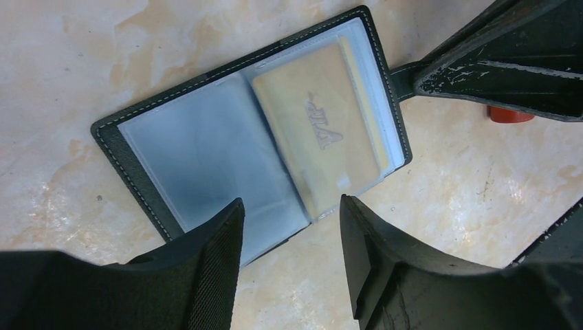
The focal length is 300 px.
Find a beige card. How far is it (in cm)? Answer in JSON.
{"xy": [310, 102], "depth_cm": 16.5}
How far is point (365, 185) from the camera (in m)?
0.190
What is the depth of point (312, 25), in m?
0.164
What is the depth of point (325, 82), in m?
0.166
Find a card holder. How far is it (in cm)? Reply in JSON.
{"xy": [276, 132], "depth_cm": 16.0}
